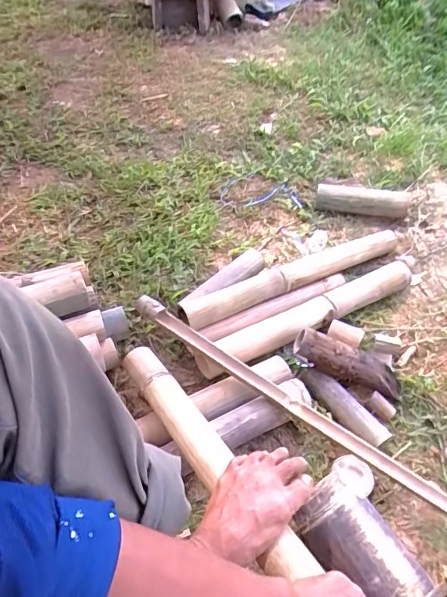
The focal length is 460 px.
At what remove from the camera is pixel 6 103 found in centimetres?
145.9

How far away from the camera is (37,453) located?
31.8 centimetres

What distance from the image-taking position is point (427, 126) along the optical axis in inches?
57.58

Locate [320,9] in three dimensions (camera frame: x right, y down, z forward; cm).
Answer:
(44.2, -131.9, 208.2)

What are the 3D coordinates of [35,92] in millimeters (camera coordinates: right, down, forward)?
(-636, -695, 1539)

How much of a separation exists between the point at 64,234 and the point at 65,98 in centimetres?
67.8

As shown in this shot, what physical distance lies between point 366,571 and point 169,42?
189.4 cm

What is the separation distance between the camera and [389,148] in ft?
4.48

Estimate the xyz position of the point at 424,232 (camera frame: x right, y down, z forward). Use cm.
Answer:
(52.5, -17.1, 118.9)

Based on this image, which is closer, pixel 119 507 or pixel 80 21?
pixel 119 507

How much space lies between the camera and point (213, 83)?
1646 millimetres

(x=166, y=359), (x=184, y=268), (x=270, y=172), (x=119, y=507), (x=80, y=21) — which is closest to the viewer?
(x=119, y=507)

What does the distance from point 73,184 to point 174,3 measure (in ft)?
3.86

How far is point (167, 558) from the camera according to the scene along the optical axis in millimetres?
354

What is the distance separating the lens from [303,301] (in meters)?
0.96

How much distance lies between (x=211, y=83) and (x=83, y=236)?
0.90 metres

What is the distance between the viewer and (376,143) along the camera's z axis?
1396 mm

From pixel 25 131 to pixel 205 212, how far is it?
0.64 m

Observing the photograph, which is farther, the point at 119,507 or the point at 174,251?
the point at 174,251

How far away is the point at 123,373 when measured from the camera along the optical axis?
87.1 centimetres

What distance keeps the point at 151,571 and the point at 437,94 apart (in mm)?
1751

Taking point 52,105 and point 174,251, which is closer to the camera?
point 174,251

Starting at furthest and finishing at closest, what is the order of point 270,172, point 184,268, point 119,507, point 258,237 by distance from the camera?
point 270,172 > point 258,237 > point 184,268 > point 119,507
